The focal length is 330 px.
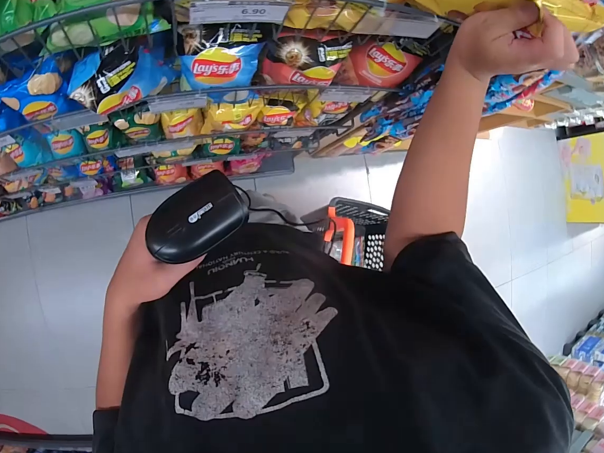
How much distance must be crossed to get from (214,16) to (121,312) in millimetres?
335

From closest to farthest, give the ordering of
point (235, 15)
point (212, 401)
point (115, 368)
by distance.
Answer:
point (212, 401), point (235, 15), point (115, 368)

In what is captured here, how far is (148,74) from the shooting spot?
1.398 feet

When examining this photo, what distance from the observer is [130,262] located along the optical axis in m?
0.318

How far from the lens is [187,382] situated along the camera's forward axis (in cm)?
24.1

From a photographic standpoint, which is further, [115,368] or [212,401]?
[115,368]

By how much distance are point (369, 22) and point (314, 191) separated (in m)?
1.206

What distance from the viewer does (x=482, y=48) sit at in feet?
0.793

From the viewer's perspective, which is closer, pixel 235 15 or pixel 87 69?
pixel 235 15

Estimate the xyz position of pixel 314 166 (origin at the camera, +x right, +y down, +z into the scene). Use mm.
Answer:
(59, -288, 1561)

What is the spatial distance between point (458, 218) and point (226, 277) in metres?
0.292

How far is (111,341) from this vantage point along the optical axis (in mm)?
322

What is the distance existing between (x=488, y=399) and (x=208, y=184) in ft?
0.972

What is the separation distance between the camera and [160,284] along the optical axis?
0.315 meters

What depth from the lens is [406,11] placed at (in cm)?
32.0

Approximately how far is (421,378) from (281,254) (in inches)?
10.07

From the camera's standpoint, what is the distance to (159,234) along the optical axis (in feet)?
0.925

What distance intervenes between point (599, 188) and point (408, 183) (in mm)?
3374

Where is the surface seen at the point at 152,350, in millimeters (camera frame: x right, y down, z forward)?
(-160, 132, 303)

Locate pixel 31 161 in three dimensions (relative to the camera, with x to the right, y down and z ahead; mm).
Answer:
(-662, -165, 581)

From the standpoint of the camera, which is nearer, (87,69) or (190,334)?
(190,334)

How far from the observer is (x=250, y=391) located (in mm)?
236

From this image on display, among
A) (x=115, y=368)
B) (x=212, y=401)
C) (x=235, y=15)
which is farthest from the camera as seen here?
(x=115, y=368)
